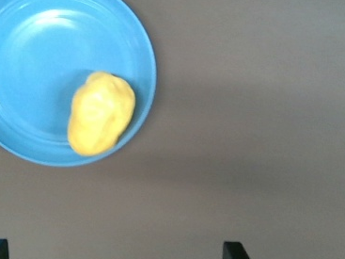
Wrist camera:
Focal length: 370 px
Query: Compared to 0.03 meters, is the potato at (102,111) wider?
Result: Yes.
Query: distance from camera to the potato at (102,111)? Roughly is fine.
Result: That's 0.36 meters.
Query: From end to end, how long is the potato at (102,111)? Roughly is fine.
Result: Estimated 0.09 meters.
